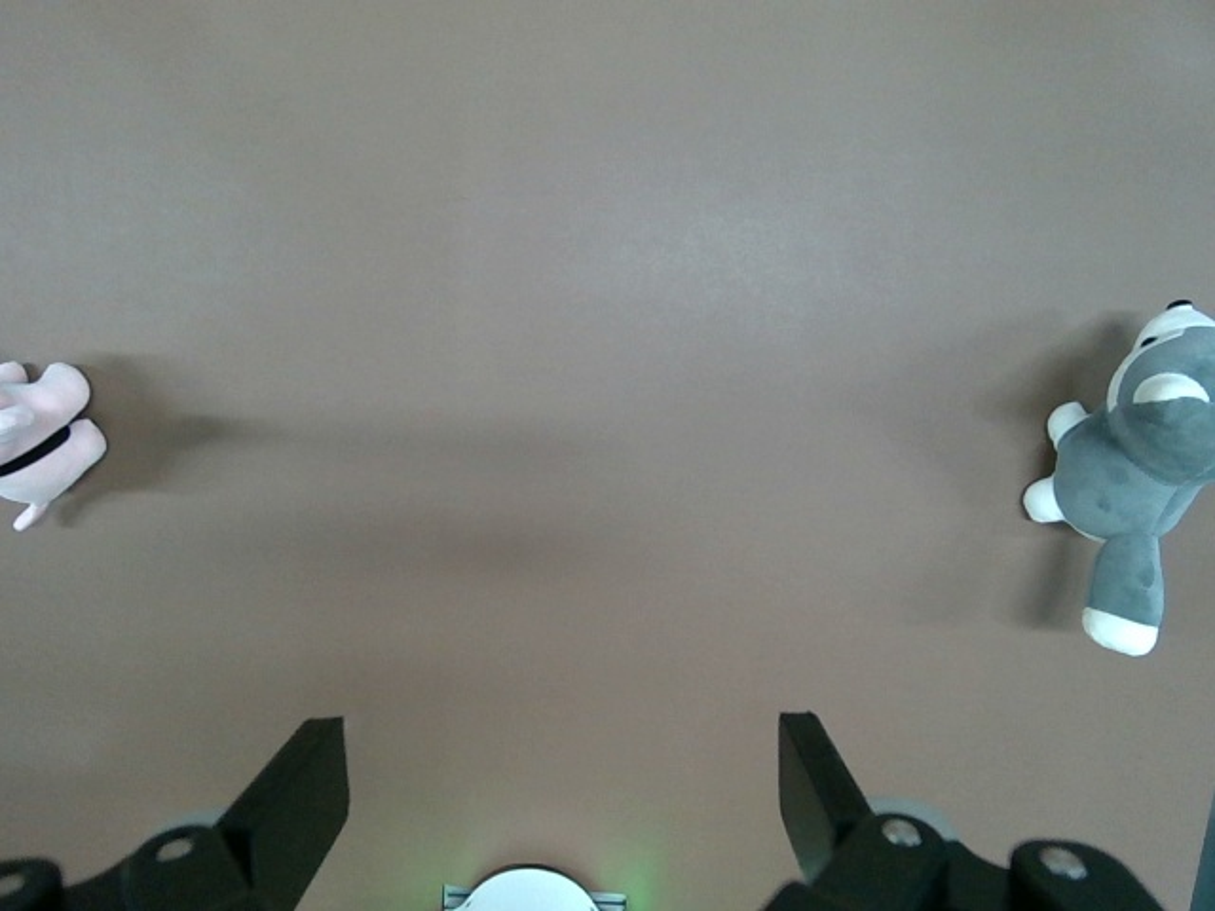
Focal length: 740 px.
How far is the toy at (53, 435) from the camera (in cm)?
63.4
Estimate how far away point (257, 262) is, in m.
0.630
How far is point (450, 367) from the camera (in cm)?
64.8
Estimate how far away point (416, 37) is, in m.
0.600
